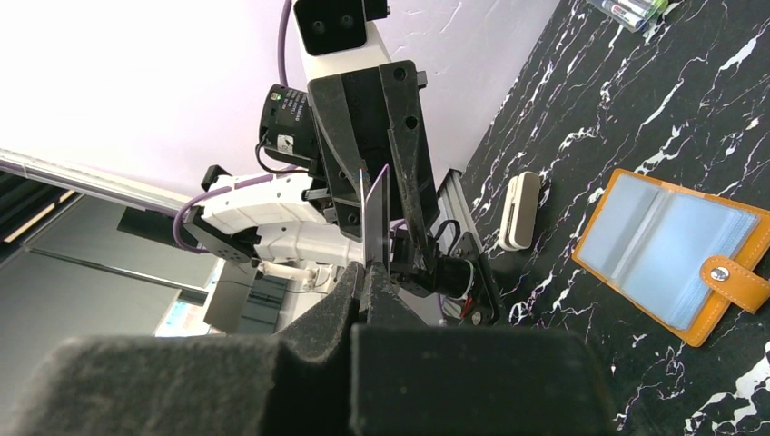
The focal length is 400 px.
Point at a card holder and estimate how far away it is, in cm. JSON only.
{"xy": [664, 229], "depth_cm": 31.9}
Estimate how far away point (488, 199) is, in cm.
65.4
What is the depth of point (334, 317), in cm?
8.7
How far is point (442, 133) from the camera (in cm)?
80.2
